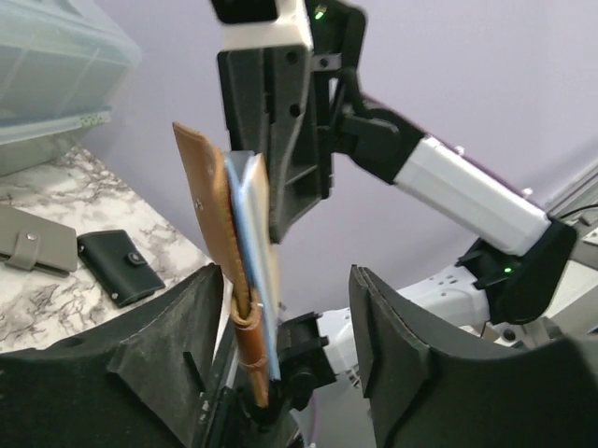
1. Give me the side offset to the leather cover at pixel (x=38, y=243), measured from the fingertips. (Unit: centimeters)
left: 27.6 centimeters
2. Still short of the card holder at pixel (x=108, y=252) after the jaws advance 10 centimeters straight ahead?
yes
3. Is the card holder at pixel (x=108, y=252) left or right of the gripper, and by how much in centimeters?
left: 23.9 centimeters
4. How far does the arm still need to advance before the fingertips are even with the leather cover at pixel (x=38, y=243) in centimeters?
15.7 centimeters
